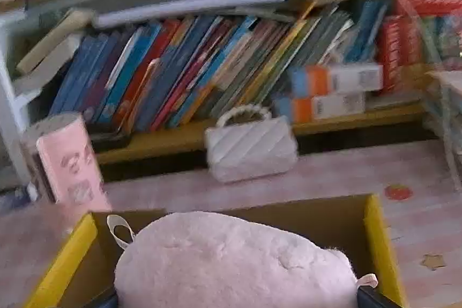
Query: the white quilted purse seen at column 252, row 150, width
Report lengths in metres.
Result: 0.128 metres
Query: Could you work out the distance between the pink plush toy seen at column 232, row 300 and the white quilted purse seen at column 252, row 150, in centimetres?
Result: 46.3 centimetres
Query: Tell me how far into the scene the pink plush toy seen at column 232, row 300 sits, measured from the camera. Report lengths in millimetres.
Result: 110 millimetres
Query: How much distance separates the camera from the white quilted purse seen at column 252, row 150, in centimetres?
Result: 56.3 centimetres
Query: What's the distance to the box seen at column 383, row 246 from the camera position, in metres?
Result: 0.247 metres
